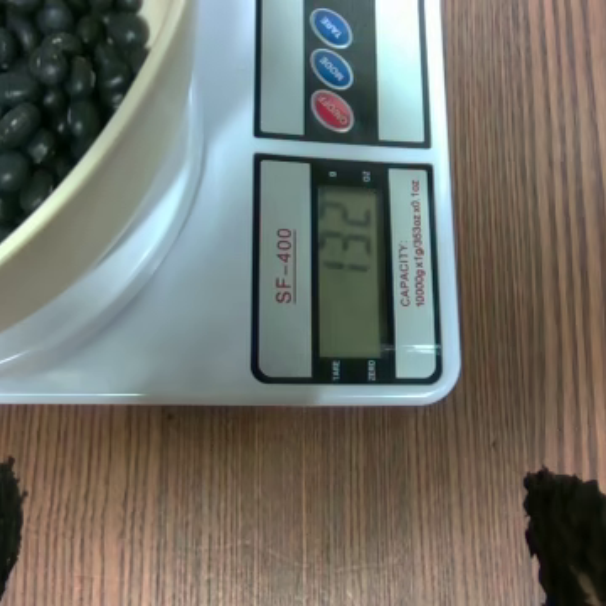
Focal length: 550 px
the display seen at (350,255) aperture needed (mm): 20
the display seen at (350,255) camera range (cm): 16.2
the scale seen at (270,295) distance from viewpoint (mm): 156
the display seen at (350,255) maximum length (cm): 5.1
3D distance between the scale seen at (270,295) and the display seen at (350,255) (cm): 2.7
